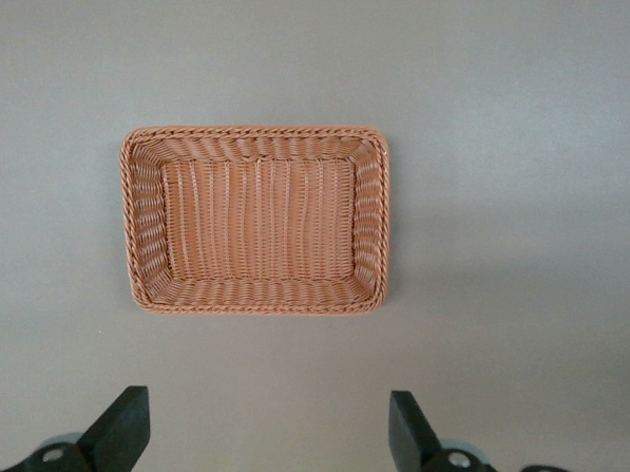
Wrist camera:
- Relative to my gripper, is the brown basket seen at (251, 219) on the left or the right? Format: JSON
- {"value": "left"}
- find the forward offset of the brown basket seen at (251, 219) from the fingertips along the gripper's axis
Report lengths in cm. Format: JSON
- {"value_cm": 43.3}
